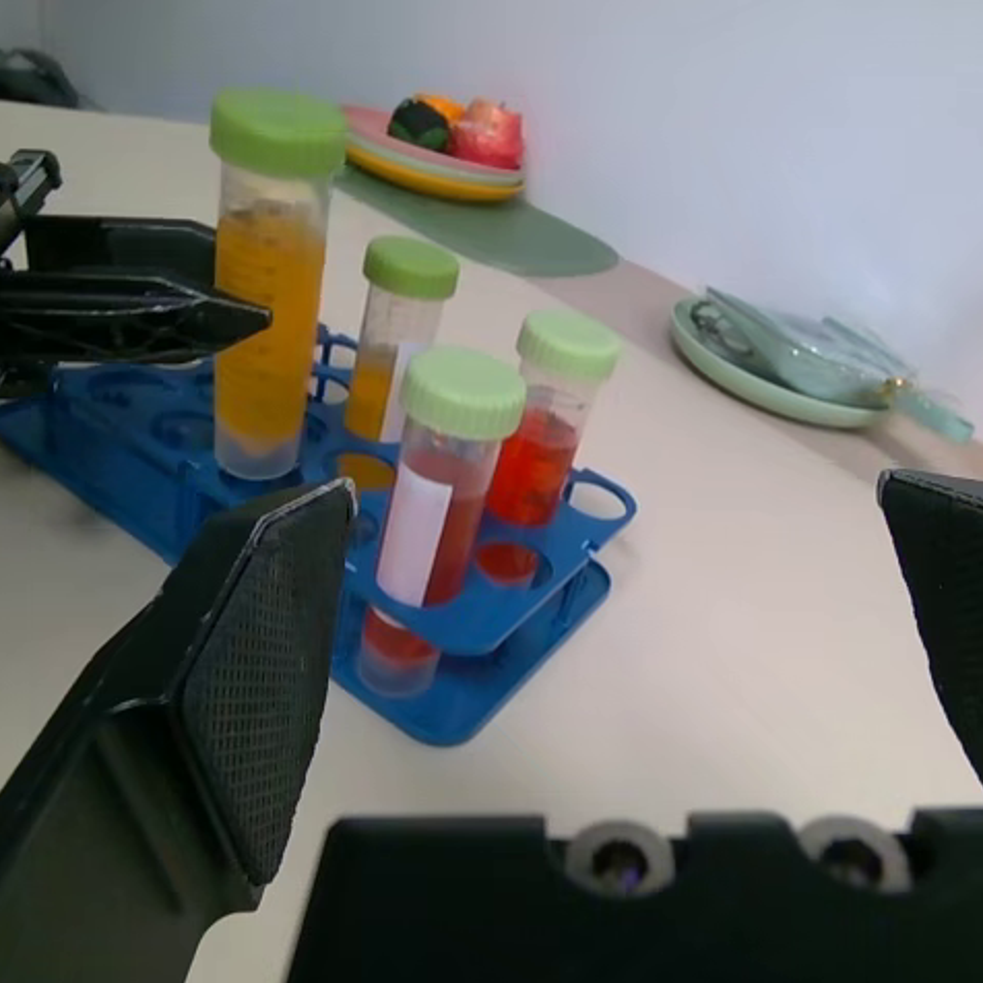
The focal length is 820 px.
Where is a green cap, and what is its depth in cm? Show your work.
Pixel: (273, 133)
Endpoints: (210, 128), (344, 138)
Apparent size = √((344 - 210)² + (138 - 128)²) = 134 px
Real size ≈ 3.5 cm
Depth = focal length × real size / apparent size = 820 × 3.5 / 134 = 21.4 cm
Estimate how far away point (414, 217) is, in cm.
73.8
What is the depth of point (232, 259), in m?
0.237
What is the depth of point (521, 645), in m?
0.306
